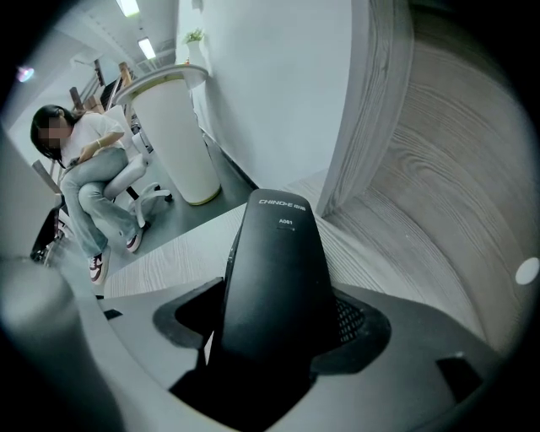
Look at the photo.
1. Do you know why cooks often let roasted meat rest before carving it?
Resting helps the meat hold on to its juices, so less runs out when it is cut.
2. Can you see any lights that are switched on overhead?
Yes, there are bright lights on the ceiling.
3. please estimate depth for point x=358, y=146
The distance from the camera to point x=358, y=146 comes out to 8.6 cm.
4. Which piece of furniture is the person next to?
The person is next to a tall, rounded white counter.
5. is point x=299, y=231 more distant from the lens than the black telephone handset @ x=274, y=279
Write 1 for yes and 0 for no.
1
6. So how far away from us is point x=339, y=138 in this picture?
The camera sees point x=339, y=138 at a depth of 8.0 cm.
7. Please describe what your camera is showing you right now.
A black handset-like object stands out in the middle, between the dark parts of the gripper, with a pale wood-grain surface behind it. To the left, a person in a white top and jeans is sitting near a round white counter. A white panel and more wood-grain surfaces fill the rest of the view.
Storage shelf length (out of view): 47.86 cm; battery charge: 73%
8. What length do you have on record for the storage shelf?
47.86 cm
